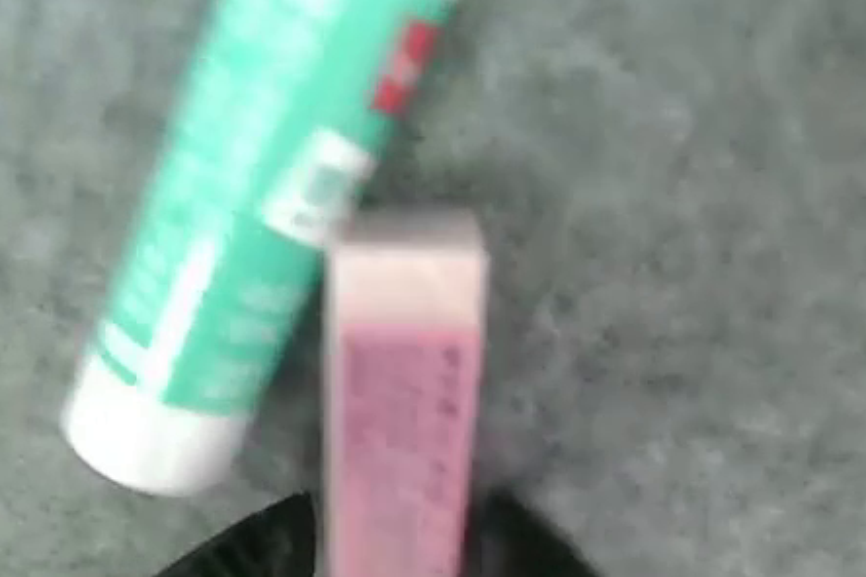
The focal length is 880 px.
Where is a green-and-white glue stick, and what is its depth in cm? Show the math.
Position in the image: (279, 190)
Edges: (166, 131), (345, 219)
Span in pixels = √((345 − 166)² + (219 − 131)²) = 199 px
Actual span ≈ 2.1 cm
Distance from the camera = focal length × actual span / span in pixels = 880 × 2.1 / 199 = 9.3 cm
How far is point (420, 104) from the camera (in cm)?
9.4
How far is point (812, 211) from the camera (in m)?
0.094
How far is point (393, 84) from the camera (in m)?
0.089
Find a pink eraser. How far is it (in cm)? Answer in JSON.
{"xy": [402, 433], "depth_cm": 10.1}
